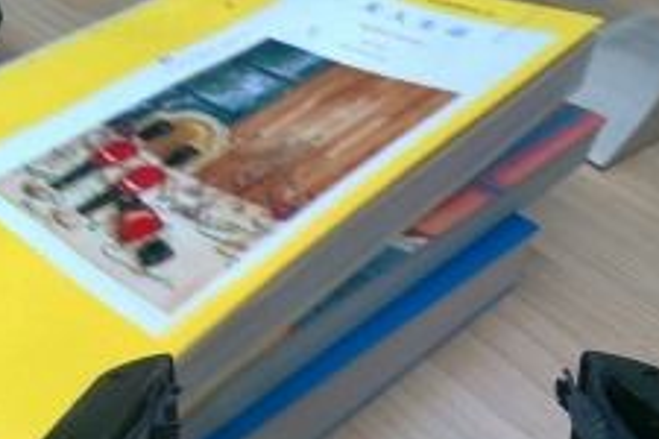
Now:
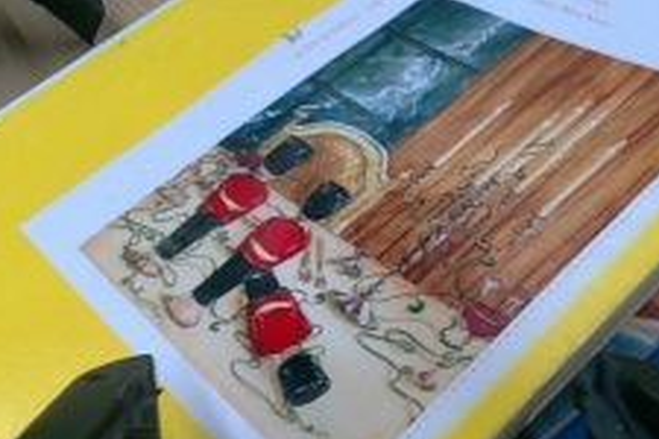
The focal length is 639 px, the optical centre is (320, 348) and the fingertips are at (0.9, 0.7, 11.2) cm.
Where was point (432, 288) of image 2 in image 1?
[251, 198]
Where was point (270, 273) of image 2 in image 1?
[136, 196]
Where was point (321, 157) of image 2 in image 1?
[180, 131]
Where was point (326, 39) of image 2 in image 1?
[190, 63]
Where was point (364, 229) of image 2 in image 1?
[207, 171]
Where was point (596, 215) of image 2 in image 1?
[362, 155]
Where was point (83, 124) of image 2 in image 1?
out of view
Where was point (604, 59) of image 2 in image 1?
[380, 78]
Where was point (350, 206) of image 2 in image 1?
[198, 158]
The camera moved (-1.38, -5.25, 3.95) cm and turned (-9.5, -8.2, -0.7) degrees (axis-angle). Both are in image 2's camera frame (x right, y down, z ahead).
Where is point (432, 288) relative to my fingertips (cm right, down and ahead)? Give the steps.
In image 1: (251, 198)
Lens distortion: small
Without the rotation = (251, 198) rotated by (9.5, 8.2, 0.7) degrees = (344, 81)
Parallax in y = 81 − 288 = -207 px
Pixels from centre = 81 − 348 = -267 px
Depth = (focal length × move down − pixels from centre × move ahead) ÷ parallax = (639 × (-5.25) − (-267) × 3.95) ÷ (-207) = (-3354.75 − (-1054.65)) ÷ (-207) = -2300.1 ÷ (-207) = 11.1 cm
Right of the camera = (x − centre x) × depth ÷ focal length = (432 − 320) × 11.1 ÷ 639 = 1.9 cm
Down from the camera = (y − centre y) × depth ÷ focal length = (288 − 348) × 11.1 ÷ 639 = -1.0 cm
From the fingertips = (right, down, depth) − fingertips = (1.9, -1.0, 11.1) − (0.9, 0.7, 11.2) = (1.0, -1.7, -0.1) cm
Between the fingers? maybe
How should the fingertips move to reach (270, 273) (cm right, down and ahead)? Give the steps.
In image 1: (136, 196)
Lens distortion: small
Without the rotation = (136, 196) rotated by (9.5, 8.2, 0.7) degrees = (227, 83)
Parallax in y = 83 − 273 = -190 px
Pixels from centre = 83 − 348 = -265 px
Depth = (focal length × move down − pixels from centre × move ahead) ÷ parallax = (639 × (-5.25) − (-265) × 3.95) ÷ (-190) = (-3354.75 − (-1046.75)) ÷ (-190) = -2308 ÷ (-190) = 12.1 cm
Right of the camera = (x − centre x) × depth ÷ focal length = (270 − 320) × 12.1 ÷ 639 = -0.9 cm
Down from the camera = (y − centre y) × depth ÷ focal length = (273 − 348) × 12.1 ÷ 639 = -1.4 cm
From the fingertips = (right, down, depth) − fingertips = (-0.9, -1.4, 12.1) − (0.9, 0.7, 11.2) = (-1.8, -2.1, 0.9) cm
Between the fingers? maybe
